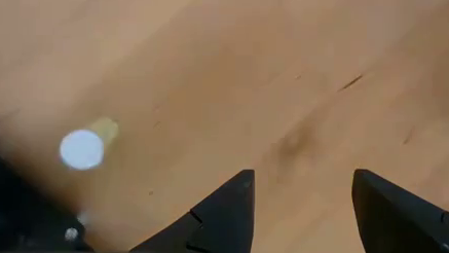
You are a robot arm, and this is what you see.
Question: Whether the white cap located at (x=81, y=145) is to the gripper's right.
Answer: No.

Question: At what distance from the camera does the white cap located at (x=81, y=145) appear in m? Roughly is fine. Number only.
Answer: 0.22

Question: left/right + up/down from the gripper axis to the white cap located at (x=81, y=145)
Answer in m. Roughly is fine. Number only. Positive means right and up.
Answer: [-0.14, -0.03]

